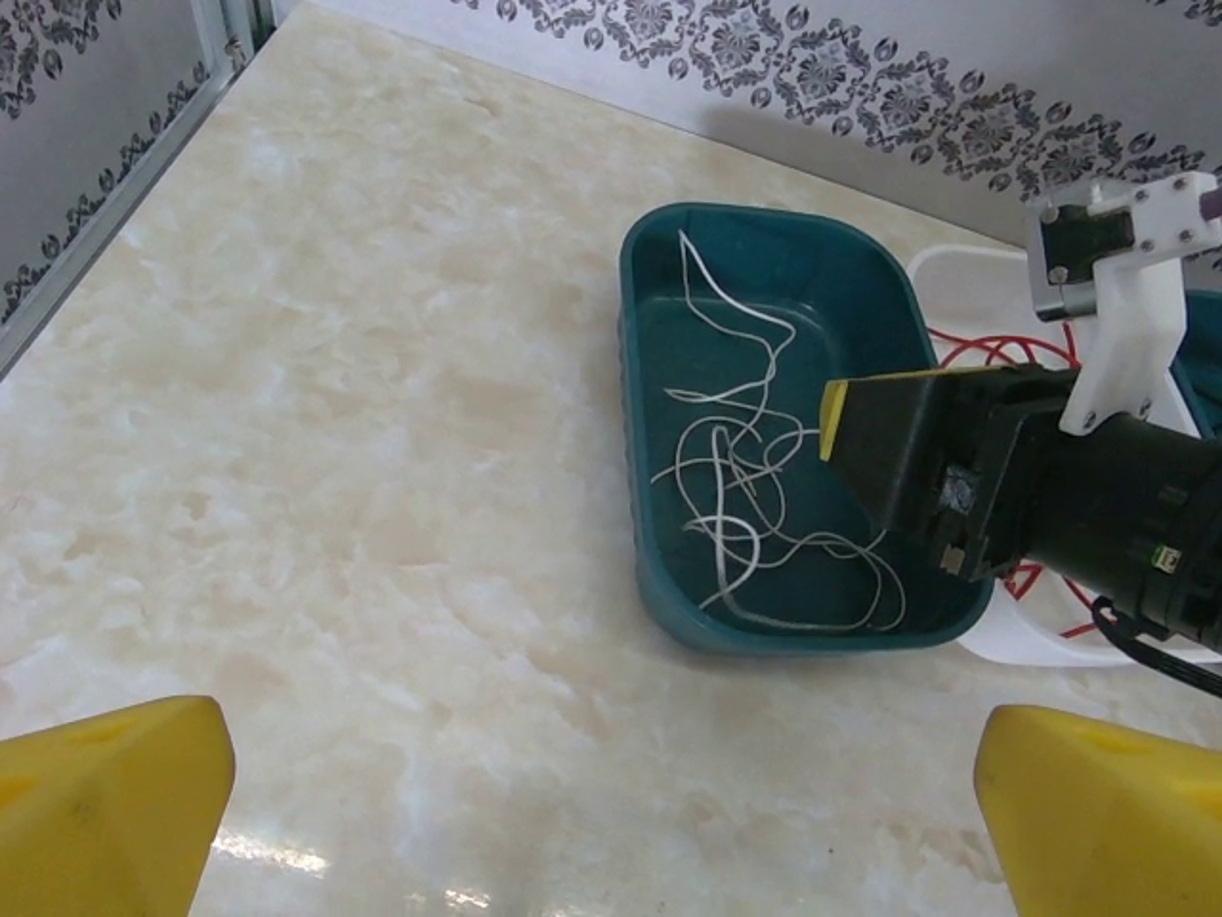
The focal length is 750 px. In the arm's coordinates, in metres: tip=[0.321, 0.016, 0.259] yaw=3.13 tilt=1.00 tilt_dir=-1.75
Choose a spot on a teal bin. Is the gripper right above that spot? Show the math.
Teal bin: pixel (812, 272)
Where the gripper would land: (452, 848)
Offset right in the image ~ 0.176 m
Offset up in the image ~ 0.307 m
Image right, in the arm's axes = (cos(yaw), sin(yaw)) = (cos(3.13), sin(3.13)) = (-1.000, 0.012)
Image up, in the arm's axes = (-sin(yaw), cos(yaw)) = (-0.012, -1.000)
Move = offset right * image right + offset up * image up = 0.176 * (-1.000, 0.012) + 0.307 * (-0.012, -1.000) = (-0.180, -0.305) m
Goal = tip + move = (0.321, 0.016) + (-0.180, -0.305) = (0.141, -0.289) m
Length of the move = sqrt((-0.180)**2 + (-0.305)**2) = 0.354 m
Lined up (within 0.02 m)? 0.354 >= 0.02, so no
